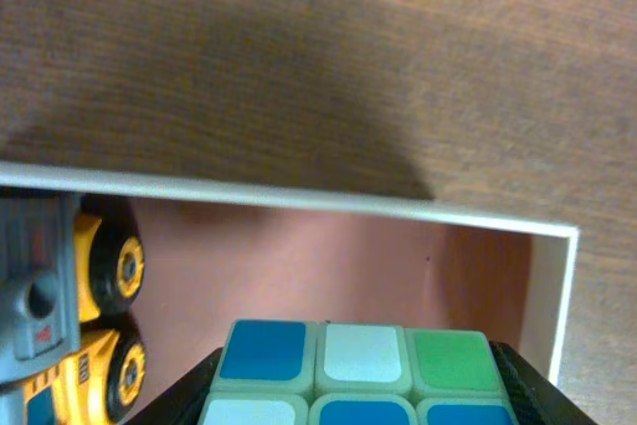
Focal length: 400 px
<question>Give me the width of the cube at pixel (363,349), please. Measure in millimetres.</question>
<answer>~18 millimeters</answer>
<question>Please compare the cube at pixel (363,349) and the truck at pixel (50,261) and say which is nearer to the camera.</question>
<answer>the cube</answer>
